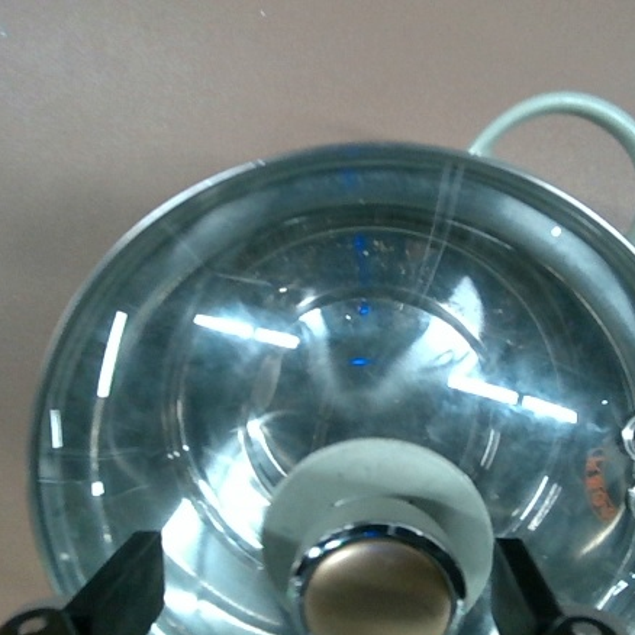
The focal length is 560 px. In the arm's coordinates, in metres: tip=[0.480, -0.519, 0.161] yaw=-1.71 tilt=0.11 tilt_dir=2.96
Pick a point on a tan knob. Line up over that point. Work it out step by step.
Tan knob: at (380, 606)
Where the gripper would land: (328, 566)
Offset right in the picture ≈ 0.015 m
Offset up in the picture ≈ 0.008 m (as if seen from straight overhead; perspective puts the point's pixel below the landing spot)
Picture right, in the arm's axes = (cos(yaw), sin(yaw)) = (cos(-1.71), sin(-1.71)) = (-0.139, -0.990)
Picture up, in the arm's axes = (-sin(yaw), cos(yaw)) = (0.990, -0.139)
Move = offset right × picture right + offset up × picture up = 0.015 × (-0.139, -0.990) + 0.008 × (0.990, -0.139) = (0.006, -0.016) m
Target = tip + move = (0.480, -0.519) + (0.006, -0.016) = (0.486, -0.535) m
Distance to move = √(0.006² + (-0.016)²) = 0.017 m
Lined up before moving (within 0.02 m)? 0.017 < 0.02, so yes
